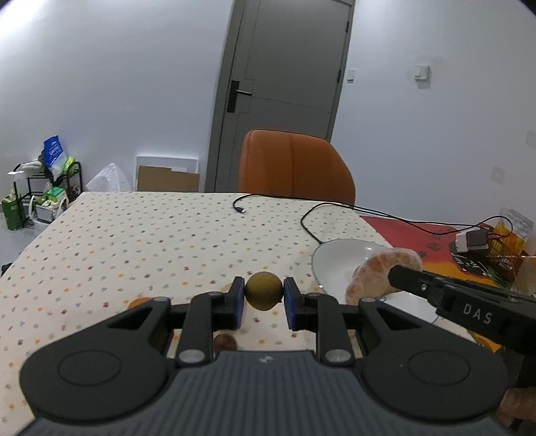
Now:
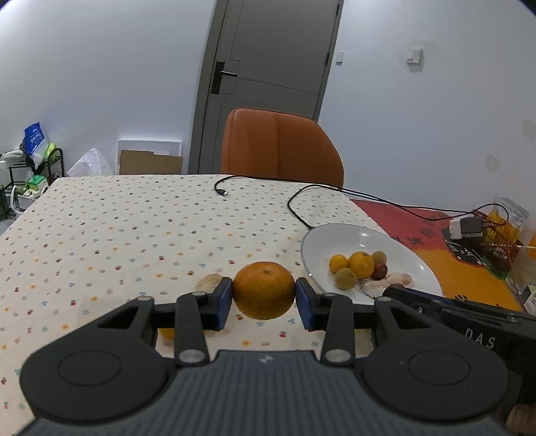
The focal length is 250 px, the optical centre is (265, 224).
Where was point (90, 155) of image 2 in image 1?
[109, 169]
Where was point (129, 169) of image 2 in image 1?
[147, 184]
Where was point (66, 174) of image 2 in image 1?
[85, 188]
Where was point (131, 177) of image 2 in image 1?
[154, 194]
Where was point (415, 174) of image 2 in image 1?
[425, 189]
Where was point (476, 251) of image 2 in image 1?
[482, 263]
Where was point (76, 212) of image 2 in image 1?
[104, 224]
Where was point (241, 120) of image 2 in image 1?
[257, 142]
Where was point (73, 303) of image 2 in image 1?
[105, 305]
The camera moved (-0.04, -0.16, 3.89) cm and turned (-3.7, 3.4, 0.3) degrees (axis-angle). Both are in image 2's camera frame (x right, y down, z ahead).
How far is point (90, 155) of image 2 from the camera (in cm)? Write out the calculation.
In image 1: (109, 169)
Lens distortion: too large to triangulate
Estimated depth ≈ 126.4 cm
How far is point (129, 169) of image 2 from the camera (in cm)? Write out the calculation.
In image 1: (147, 184)
Lens distortion: too large to triangulate
Estimated depth ≈ 150.8 cm
